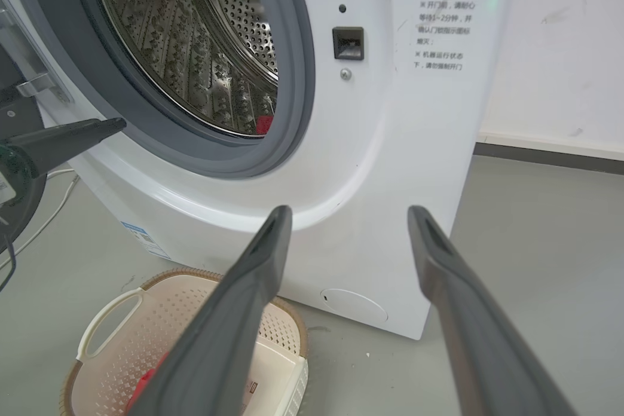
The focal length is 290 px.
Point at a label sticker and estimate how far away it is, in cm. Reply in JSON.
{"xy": [440, 32], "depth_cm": 17.1}
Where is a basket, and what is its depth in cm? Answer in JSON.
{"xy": [109, 370], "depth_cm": 41.9}
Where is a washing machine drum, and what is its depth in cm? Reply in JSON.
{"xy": [191, 29], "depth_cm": 59.1}
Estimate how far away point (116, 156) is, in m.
0.436
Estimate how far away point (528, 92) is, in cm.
72.0
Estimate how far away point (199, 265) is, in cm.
59.0
